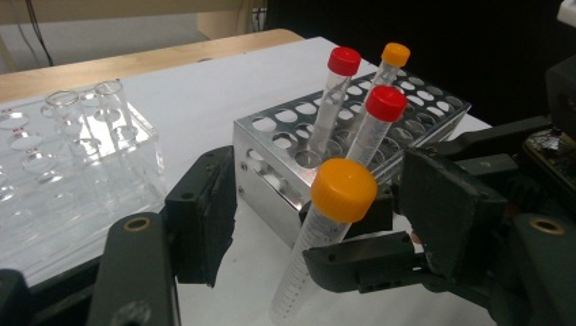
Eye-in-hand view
distance from camera to the spot at pixel (348, 182) - 10 cm.
depth to the tube near (333, 224) - 11 cm.
depth to the spot at pixel (36, 253) - 19 cm.
the spot at pixel (242, 83)/the spot at pixel (396, 245) farther from lens - The spot at pixel (242, 83).
